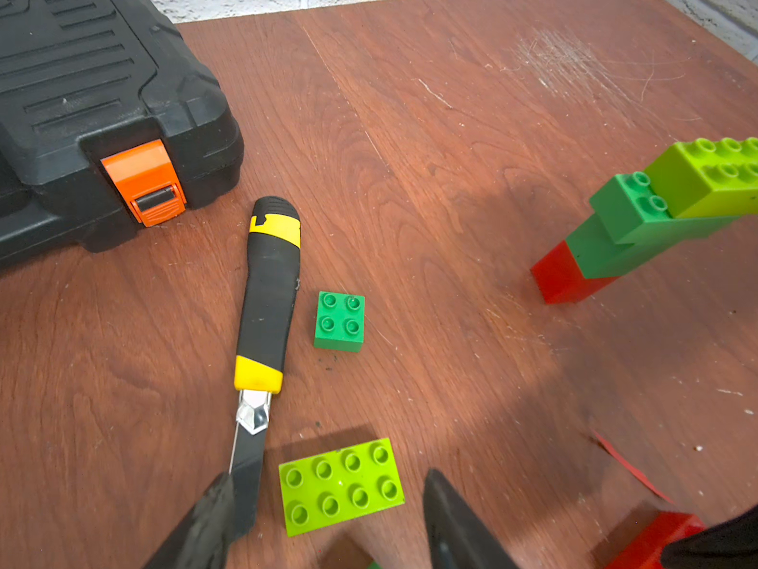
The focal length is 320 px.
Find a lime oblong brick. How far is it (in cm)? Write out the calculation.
Location: (340, 486)
Opposite edges: (282, 501), (398, 472)
Size in the image = √((398 - 282)² + (501 - 472)²) = 120 px
True size ≈ 6.3 cm
Distance from the camera = focal length · true size / size in the image = 320 · 6.3 / 120 = 16.8 cm
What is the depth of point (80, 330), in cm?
21.3
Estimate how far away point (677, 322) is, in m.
0.257
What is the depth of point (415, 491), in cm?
19.1
